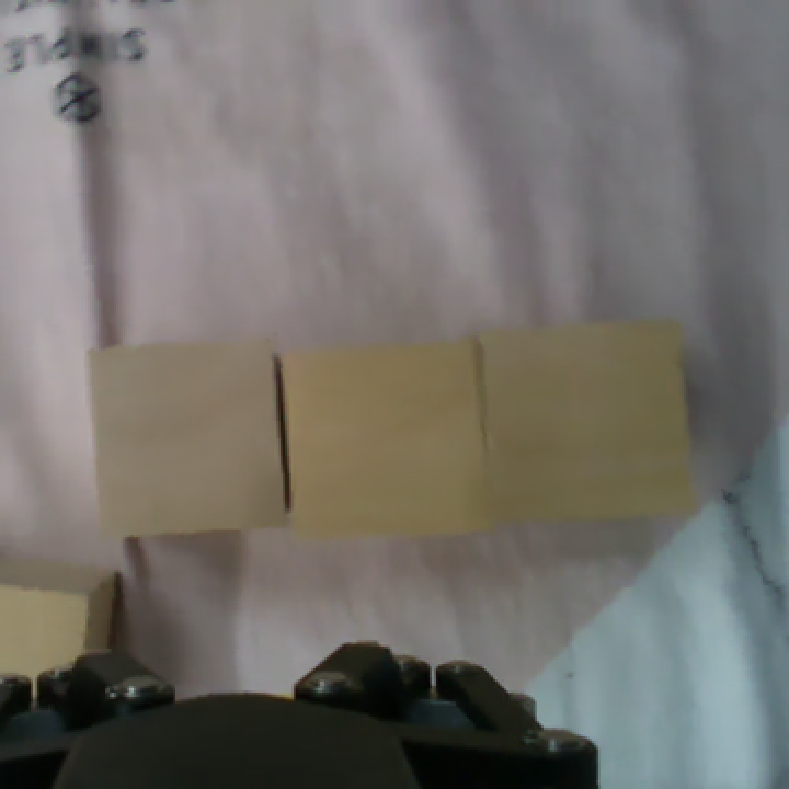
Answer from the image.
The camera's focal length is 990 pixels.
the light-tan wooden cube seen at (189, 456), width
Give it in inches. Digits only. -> 2.2
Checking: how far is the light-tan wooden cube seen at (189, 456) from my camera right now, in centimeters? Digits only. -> 30.7
